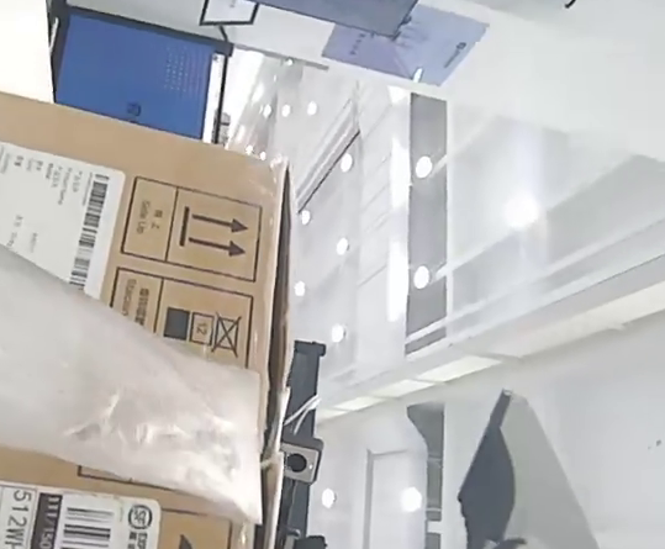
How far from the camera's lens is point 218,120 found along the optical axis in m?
3.84

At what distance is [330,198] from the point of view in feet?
25.13

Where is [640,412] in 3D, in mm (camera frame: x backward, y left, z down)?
(-6675, -3245, 1469)

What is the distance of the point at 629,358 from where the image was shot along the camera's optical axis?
7.00 m

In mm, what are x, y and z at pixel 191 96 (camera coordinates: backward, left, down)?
(-3774, 870, -1099)

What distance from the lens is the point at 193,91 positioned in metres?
3.79

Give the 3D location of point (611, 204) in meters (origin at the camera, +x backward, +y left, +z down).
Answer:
(-6.837, -2.842, -0.690)

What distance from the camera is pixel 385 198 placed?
7.78m

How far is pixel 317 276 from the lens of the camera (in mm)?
7584

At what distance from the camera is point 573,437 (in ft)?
23.40

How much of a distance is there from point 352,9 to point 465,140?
463.6cm

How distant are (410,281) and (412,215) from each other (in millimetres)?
817

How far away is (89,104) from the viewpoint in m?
3.52

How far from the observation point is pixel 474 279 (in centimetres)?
765.8
